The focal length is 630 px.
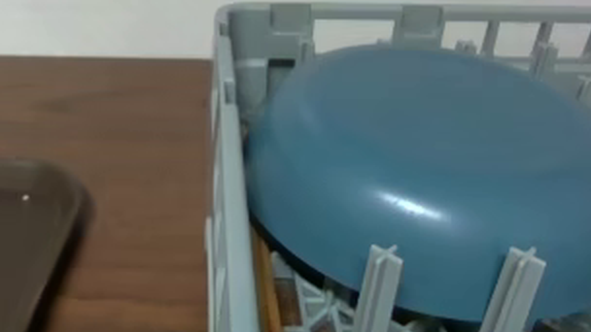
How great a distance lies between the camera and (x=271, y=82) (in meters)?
0.480

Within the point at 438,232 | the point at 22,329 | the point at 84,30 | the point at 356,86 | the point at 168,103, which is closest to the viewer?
the point at 438,232

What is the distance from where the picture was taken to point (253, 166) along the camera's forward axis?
321mm

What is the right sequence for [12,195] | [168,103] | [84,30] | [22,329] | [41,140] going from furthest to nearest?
[84,30] > [168,103] > [41,140] > [12,195] > [22,329]

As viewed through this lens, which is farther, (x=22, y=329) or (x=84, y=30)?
(x=84, y=30)

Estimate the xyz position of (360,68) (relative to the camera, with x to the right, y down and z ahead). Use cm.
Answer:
(3.5, -5.4, 36.0)

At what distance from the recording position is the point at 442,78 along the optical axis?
0.357 meters

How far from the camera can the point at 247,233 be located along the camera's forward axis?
229mm

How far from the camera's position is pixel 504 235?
26.6cm

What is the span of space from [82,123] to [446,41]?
0.289 metres

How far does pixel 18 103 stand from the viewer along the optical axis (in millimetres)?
502

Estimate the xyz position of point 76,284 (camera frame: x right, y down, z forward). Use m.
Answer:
(-0.121, 0.066, 0.337)

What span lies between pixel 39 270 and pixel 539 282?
24.4 centimetres

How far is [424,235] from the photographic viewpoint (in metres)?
0.266

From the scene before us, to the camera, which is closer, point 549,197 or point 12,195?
point 549,197

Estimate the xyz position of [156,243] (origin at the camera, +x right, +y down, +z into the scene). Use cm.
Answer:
(-8.4, 4.7, 37.4)

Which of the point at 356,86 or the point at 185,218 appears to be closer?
the point at 356,86

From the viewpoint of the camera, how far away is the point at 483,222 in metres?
0.266

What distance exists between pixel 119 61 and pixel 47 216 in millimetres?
255

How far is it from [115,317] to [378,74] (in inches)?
7.54

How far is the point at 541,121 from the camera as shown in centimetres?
32.7

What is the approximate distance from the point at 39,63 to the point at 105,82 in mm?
78

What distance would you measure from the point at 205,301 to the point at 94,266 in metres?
0.068
